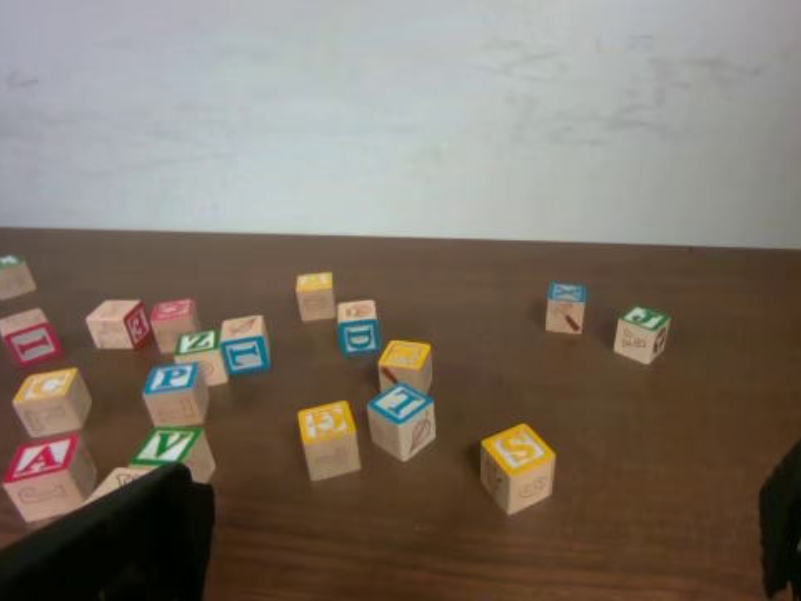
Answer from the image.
I need the width of the yellow block at column 519, row 449.
2.8 centimeters
Distance of the yellow block at column 519, row 449 from the lens?
30.1 centimeters
